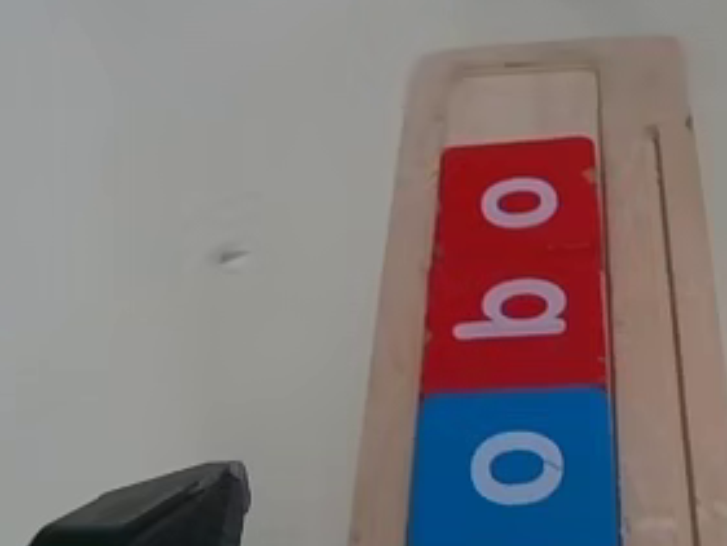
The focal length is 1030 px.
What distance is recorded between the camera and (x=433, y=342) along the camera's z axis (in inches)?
6.67

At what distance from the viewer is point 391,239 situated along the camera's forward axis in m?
0.200

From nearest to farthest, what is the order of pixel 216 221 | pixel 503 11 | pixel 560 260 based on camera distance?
pixel 560 260 < pixel 216 221 < pixel 503 11

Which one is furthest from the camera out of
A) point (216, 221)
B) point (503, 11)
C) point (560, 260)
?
point (503, 11)

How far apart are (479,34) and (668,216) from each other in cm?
8.1

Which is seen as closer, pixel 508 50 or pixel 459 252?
pixel 459 252

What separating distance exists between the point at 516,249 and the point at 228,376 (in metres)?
0.056

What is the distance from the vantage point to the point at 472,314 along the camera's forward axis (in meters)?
0.172

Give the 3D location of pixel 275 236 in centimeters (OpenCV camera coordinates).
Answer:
(-1.7, -0.7, 21.3)

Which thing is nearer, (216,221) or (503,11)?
(216,221)

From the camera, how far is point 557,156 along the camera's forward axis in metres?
0.195

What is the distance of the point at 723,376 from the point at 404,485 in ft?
0.176

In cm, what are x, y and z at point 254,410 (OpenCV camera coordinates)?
(-1.9, 2.4, 18.1)

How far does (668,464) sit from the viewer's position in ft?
0.483

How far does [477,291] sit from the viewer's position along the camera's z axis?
0.576 feet

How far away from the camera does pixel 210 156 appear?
23.5cm

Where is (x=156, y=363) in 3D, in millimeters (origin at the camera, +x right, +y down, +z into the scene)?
(-37, 17, 195)

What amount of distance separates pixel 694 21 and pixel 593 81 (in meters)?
0.034

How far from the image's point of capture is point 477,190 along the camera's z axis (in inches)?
7.61

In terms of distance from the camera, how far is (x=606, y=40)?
22.6 centimetres

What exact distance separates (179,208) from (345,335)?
5.5 centimetres

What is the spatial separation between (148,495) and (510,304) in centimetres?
9.3
